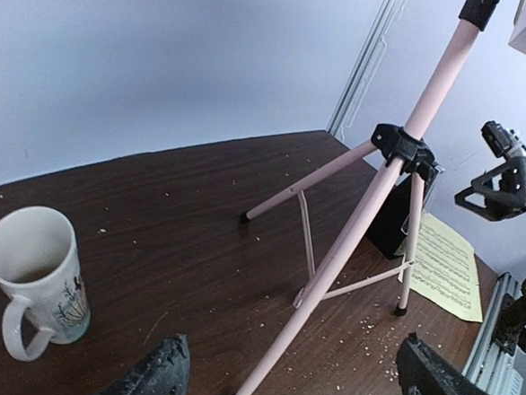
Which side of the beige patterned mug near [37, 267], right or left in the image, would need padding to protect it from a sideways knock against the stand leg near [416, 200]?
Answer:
Right
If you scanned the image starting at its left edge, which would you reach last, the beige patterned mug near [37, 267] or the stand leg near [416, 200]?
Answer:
The stand leg
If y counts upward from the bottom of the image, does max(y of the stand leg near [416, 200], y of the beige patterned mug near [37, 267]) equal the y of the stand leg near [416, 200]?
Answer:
Yes
